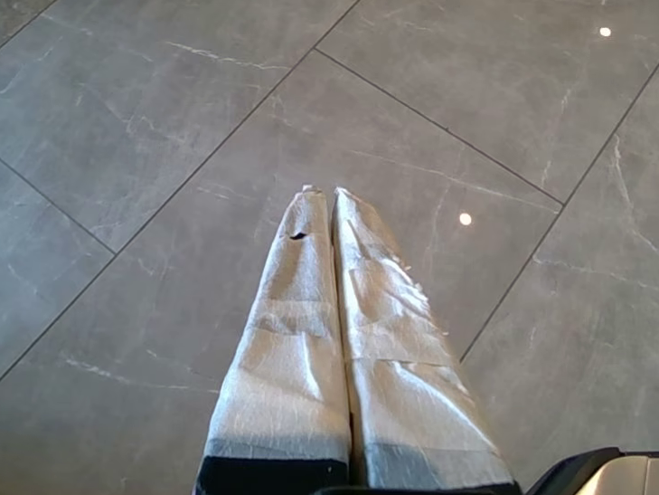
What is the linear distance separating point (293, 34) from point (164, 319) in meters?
0.46

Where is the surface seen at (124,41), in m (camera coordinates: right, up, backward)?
(-0.306, 0.306, -0.839)

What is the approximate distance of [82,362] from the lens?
666mm

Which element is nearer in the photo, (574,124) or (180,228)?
(180,228)

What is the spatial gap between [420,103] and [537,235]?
238 mm

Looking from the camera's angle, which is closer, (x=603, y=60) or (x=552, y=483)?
(x=552, y=483)

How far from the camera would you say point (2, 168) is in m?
0.75

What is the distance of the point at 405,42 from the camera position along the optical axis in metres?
0.87

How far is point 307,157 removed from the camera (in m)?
0.79

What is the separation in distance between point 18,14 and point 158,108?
0.29 metres

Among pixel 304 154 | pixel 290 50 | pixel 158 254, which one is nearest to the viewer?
pixel 158 254

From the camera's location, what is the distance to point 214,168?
0.77 metres

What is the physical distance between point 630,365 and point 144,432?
0.56 meters

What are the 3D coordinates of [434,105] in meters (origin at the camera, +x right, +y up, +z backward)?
(0.142, 0.198, -0.832)

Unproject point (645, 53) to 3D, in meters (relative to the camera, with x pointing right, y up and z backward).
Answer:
(0.453, 0.280, -0.890)

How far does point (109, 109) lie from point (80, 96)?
4.9cm

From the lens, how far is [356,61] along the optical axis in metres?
0.85

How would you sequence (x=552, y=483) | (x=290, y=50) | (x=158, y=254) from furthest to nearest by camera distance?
(x=290, y=50) → (x=158, y=254) → (x=552, y=483)

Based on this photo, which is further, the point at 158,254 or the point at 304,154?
the point at 304,154

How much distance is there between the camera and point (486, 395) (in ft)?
2.26

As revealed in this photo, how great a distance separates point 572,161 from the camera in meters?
0.81

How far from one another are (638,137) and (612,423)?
38.9 cm

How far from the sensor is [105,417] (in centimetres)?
64.7
